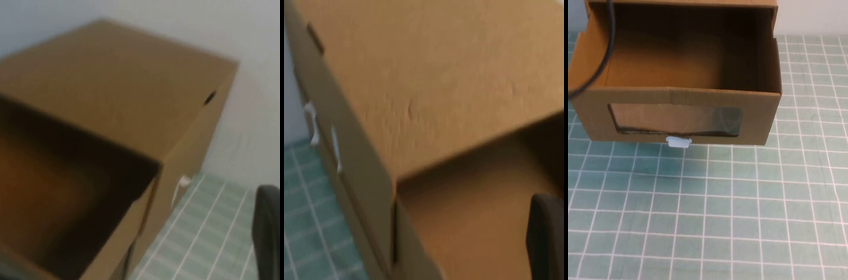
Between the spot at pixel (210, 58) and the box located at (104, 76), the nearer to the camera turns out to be the box located at (104, 76).
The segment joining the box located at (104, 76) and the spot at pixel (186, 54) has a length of 170mm.
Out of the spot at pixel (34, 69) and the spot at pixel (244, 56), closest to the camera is the spot at pixel (34, 69).
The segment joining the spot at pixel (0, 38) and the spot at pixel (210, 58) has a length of 498mm.
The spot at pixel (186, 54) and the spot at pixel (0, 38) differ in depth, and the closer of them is the spot at pixel (186, 54).
